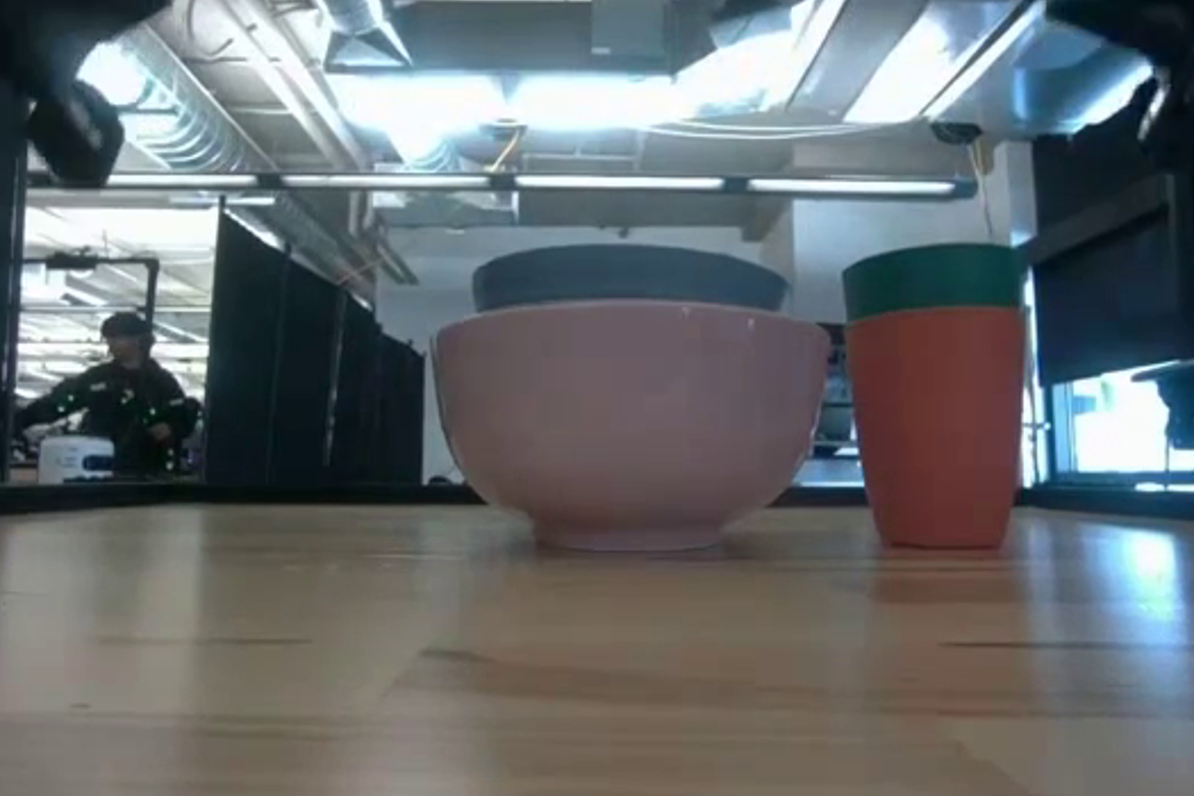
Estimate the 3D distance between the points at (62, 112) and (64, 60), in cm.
5.6
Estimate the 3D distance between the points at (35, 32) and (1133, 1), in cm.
56.8
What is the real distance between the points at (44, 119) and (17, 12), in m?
0.075
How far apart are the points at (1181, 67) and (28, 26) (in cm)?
61.0
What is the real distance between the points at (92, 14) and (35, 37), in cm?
2.8
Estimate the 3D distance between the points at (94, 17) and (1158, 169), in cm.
59.8
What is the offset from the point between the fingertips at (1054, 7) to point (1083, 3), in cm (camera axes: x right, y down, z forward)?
0.8, 0.5, -1.4
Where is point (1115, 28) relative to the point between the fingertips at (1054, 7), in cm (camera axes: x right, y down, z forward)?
2.6, 1.8, -1.3
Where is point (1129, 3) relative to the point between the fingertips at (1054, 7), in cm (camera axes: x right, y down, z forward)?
2.5, 1.0, -2.4
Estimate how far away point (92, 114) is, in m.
0.442
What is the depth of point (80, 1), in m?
0.347
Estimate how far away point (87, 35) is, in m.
0.358
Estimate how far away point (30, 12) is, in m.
0.342
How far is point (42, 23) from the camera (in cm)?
36.4
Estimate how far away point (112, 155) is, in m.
0.435
